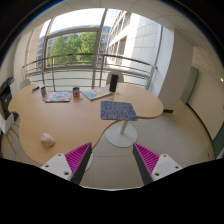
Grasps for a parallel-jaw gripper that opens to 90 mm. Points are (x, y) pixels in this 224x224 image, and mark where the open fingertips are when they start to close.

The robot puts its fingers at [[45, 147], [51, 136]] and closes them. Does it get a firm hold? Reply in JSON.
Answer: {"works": true}

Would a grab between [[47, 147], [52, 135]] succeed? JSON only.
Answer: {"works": true}

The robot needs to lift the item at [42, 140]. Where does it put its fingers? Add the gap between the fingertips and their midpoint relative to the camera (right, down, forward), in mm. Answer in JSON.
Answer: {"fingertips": [[45, 146], [50, 135]], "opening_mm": 90, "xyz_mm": [-387, 175, 394]}

